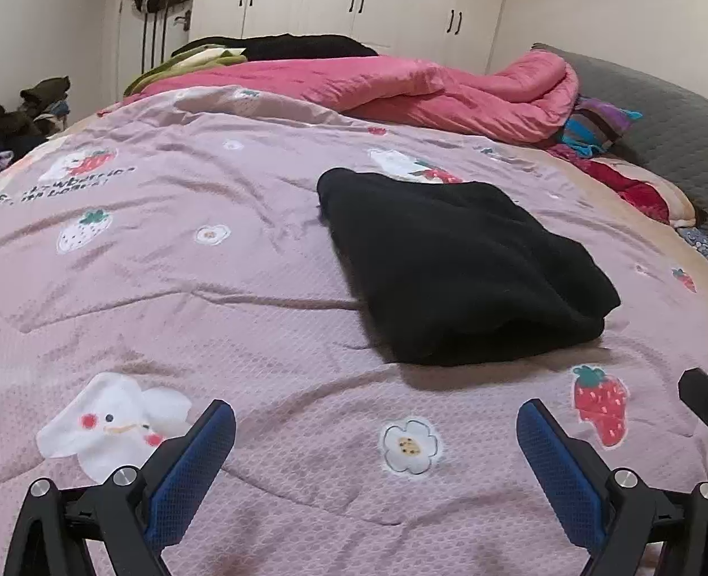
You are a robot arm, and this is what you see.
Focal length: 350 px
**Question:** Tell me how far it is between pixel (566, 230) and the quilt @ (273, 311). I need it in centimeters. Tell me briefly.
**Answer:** The distance from pixel (566, 230) to the quilt @ (273, 311) is 43.2 cm.

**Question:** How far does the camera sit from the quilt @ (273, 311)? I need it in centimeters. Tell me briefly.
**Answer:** Measured from the camera, the quilt @ (273, 311) is 23.8 cm away.

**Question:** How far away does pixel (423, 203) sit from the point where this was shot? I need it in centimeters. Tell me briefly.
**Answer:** Pixel (423, 203) appears at a camera distance of 29.2 cm.

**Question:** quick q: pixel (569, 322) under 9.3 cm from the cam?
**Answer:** no

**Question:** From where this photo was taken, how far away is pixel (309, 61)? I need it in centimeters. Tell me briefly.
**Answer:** From the viewpoint of this photo, pixel (309, 61) is 80.6 cm away.

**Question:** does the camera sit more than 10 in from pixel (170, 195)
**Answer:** yes

